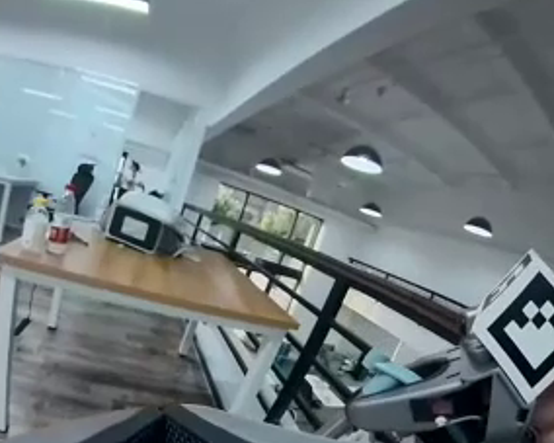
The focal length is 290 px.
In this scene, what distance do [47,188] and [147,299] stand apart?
11.717ft

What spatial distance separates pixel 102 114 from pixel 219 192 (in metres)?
3.61

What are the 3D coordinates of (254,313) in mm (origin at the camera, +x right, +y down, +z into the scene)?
(-65, 305, 972)

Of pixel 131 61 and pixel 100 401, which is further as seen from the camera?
pixel 131 61

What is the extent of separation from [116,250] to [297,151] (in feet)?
20.00

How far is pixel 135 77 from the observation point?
11.806 feet

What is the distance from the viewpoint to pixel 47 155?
3106 mm

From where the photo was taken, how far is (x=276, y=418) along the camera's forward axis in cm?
124.0

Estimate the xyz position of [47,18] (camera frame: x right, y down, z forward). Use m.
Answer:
(-2.864, -3.028, 2.894)

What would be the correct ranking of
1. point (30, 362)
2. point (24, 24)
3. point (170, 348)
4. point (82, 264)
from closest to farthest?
point (82, 264), point (30, 362), point (170, 348), point (24, 24)

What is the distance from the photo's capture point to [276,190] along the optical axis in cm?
740.3

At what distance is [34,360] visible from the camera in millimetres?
1069

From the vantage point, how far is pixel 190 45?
3.80 m

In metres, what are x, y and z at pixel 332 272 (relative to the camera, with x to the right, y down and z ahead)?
(0.240, 0.211, 1.298)

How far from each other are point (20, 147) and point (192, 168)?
245.2cm

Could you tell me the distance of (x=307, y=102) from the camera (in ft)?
17.12

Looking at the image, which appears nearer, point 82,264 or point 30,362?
point 82,264

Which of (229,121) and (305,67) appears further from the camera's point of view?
(229,121)

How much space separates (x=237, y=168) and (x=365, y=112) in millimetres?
3005

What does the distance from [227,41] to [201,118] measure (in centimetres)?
116.2

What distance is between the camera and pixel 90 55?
3279 millimetres

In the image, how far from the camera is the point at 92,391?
1.10m

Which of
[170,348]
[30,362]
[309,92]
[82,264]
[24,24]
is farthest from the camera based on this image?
[309,92]
